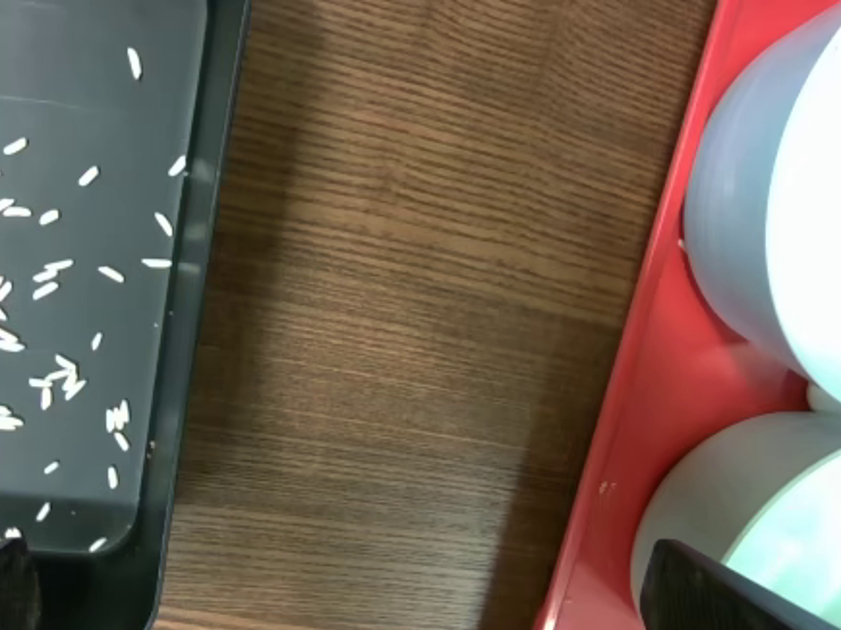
the red tray located at (695, 379) left/right of gripper: Right
the red tray located at (695, 379) depth along approach from the gripper tips: 0.111 m
